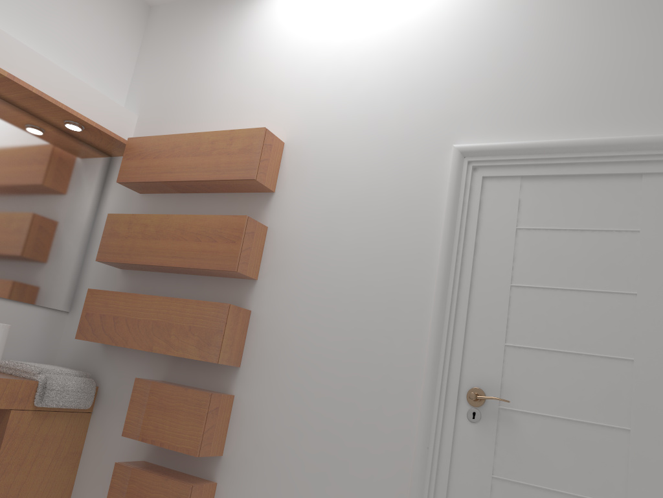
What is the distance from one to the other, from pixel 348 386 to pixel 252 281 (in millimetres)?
658

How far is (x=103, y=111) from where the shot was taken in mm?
3015

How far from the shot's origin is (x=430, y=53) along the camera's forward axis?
2.44 m

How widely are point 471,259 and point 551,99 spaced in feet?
2.20

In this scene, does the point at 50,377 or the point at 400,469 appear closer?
the point at 400,469

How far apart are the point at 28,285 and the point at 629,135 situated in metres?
2.71

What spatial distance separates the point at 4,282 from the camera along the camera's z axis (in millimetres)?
2715

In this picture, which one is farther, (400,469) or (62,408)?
(62,408)

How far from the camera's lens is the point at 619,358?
1.80 m

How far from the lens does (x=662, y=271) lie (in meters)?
1.81

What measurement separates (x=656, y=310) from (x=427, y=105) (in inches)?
45.6

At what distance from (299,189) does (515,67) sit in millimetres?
1018

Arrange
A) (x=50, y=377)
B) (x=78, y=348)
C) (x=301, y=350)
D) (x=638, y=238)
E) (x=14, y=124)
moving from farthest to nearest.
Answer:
1. (x=78, y=348)
2. (x=14, y=124)
3. (x=50, y=377)
4. (x=301, y=350)
5. (x=638, y=238)

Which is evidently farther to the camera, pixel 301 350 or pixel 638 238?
pixel 301 350

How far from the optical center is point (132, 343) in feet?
8.34

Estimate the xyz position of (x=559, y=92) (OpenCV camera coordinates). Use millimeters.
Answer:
(846, -580, 2129)

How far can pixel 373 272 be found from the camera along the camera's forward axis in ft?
7.47

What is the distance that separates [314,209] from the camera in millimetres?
2493

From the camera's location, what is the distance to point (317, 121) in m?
2.62

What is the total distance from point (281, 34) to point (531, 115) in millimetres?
1362

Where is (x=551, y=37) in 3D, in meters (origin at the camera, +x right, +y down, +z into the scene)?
(0.84, -0.81, 2.21)

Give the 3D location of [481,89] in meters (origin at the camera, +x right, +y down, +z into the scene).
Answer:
(0.60, -0.63, 2.28)

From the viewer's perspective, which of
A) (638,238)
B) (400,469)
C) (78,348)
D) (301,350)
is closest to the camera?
(638,238)
